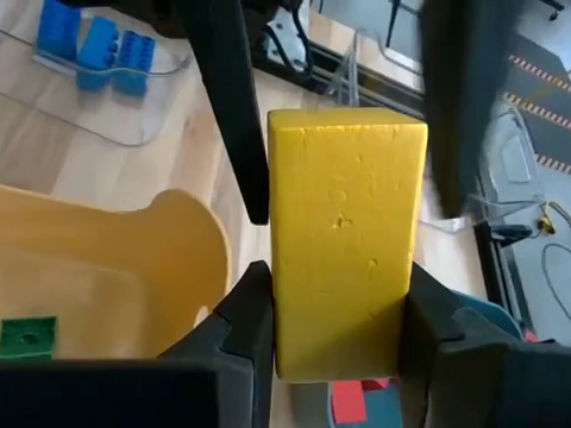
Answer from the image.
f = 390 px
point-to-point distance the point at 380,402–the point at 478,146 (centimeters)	32.1
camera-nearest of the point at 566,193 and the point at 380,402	point at 380,402
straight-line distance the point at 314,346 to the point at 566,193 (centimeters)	304.4
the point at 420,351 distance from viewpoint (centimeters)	6.5
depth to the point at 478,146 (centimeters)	9.1
